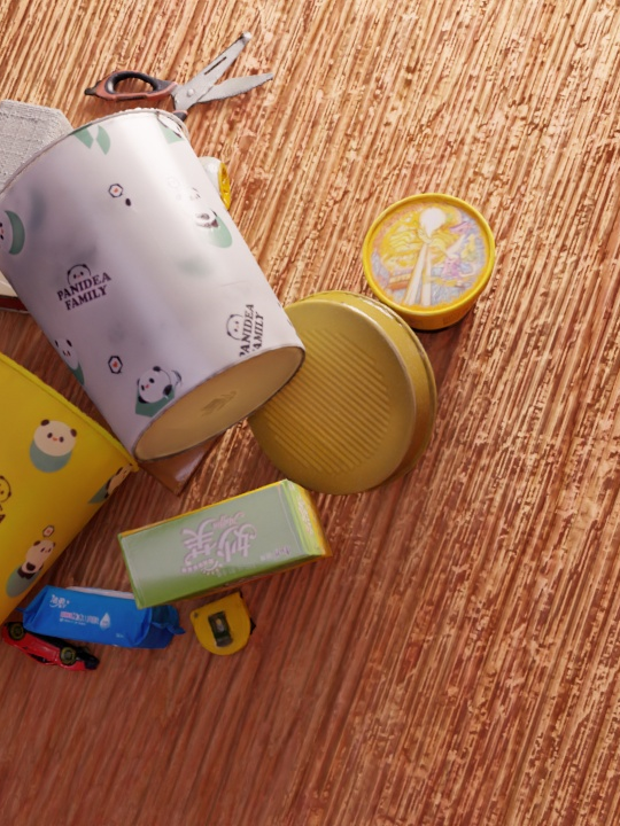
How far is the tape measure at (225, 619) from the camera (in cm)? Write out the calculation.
Opposite edges: (196, 639), (250, 614)
Physical span ≈ 5.8 cm
Apparent span = sqrt((250 - 196)^2 + (639 - 614)^2) = 60 px
Focal length ≈ 1050 px
Distance from the camera = focal length * physical span / apparent span = 1050 * 5.8 / 60 = 101.5 cm
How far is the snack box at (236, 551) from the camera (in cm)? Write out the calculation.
Opposite edges: (127, 575), (316, 514)
Physical span ≈ 18.3 cm
Apparent span = sqrt((316 - 127)^2 + (575 - 514)^2) = 199 px
Distance from the camera = focal length * physical span / apparent span = 1050 * 18.3 / 199 = 96.6 cm
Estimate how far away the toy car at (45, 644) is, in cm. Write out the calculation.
Opposite edges: (2, 631), (96, 667)
Physical span ≈ 10.4 cm
Apparent span = sqrt((96 - 2)^2 + (667 - 631)^2) = 101 px
Distance from the camera = focal length * physical span / apparent span = 1050 * 10.4 / 101 = 108.1 cm
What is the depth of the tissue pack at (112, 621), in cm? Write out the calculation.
Opposite edges: (22, 609), (183, 629)
Physical span ≈ 16.3 cm
Apparent span = sqrt((183 - 22)^2 + (629 - 609)^2) = 162 px
Distance from the camera = focal length * physical span / apparent span = 1050 * 16.3 / 162 = 105.6 cm
